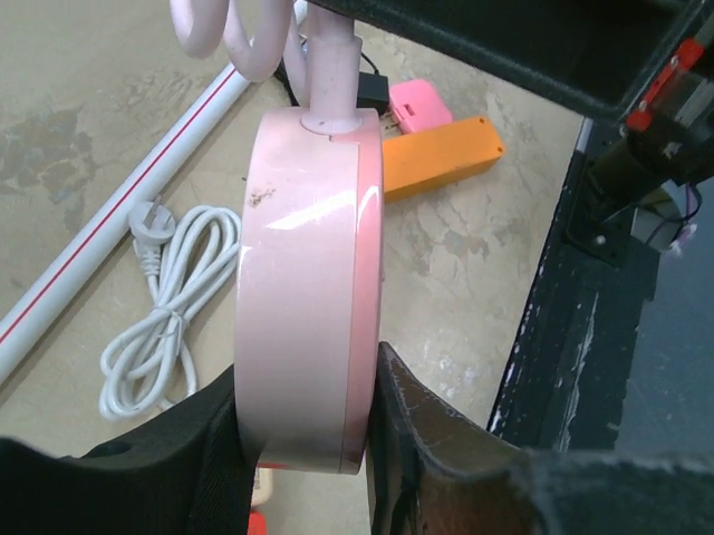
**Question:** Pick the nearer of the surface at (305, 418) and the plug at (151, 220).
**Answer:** the surface at (305, 418)

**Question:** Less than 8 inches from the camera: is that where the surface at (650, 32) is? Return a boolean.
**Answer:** true

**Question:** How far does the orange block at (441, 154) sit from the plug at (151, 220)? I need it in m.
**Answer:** about 0.263 meters

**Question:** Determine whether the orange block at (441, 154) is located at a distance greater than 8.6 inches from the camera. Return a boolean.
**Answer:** true

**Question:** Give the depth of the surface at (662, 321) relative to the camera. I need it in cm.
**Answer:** about 48.4 centimeters

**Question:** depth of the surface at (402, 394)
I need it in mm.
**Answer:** about 103 millimeters

